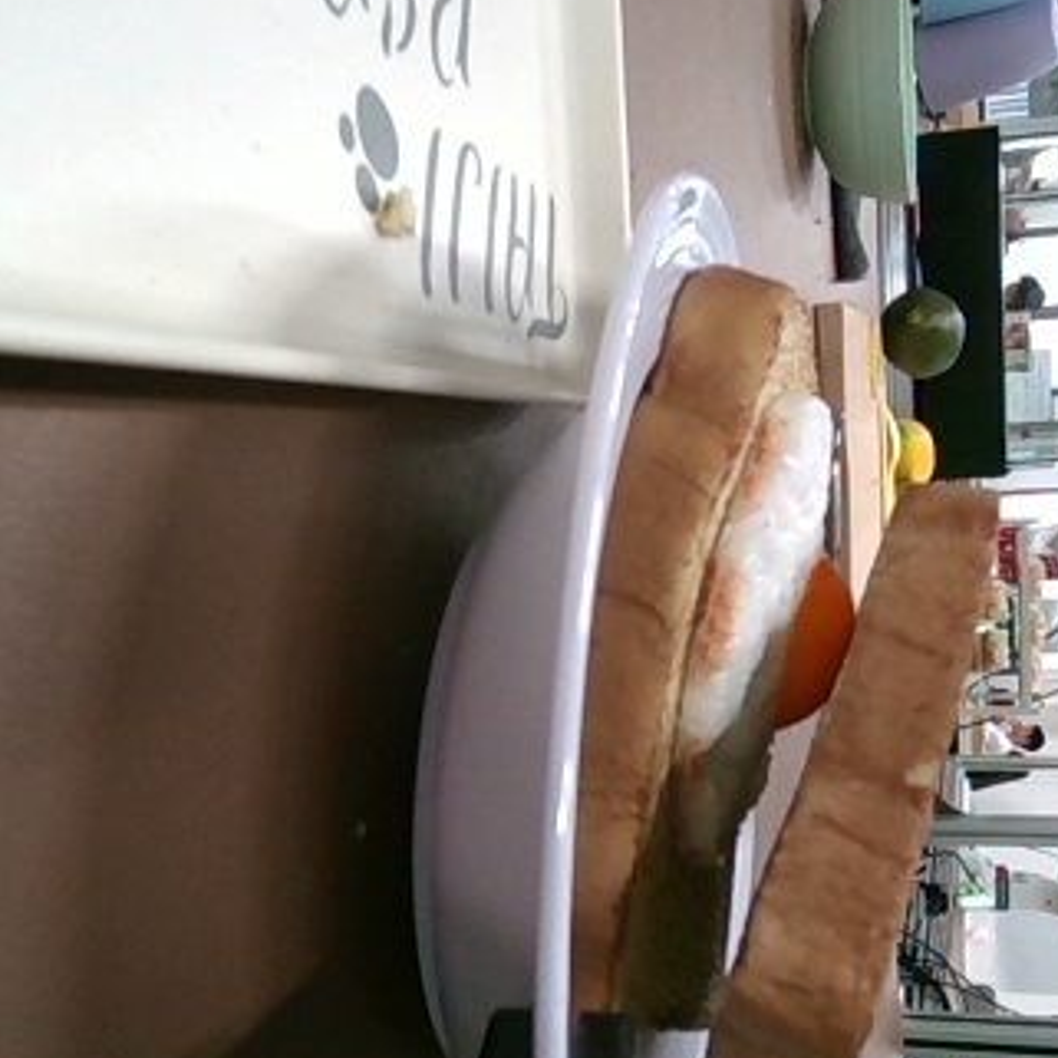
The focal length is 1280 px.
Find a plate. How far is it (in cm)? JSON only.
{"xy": [509, 664], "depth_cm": 16.7}
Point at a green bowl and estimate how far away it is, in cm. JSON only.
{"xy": [861, 54], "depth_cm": 69.4}
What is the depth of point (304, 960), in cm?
17.4
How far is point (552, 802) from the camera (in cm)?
13.9
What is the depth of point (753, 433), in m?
0.186
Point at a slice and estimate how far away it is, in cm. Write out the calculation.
Pixel: (832, 904)
Edges: (785, 822), (913, 866)
Apparent size = √((913 − 785)² + (866 − 822)²) = 135 px
Actual size ≈ 1.8 cm
Depth = focal length × actual size / apparent size = 1280 × 1.8 / 135 = 17.1 cm
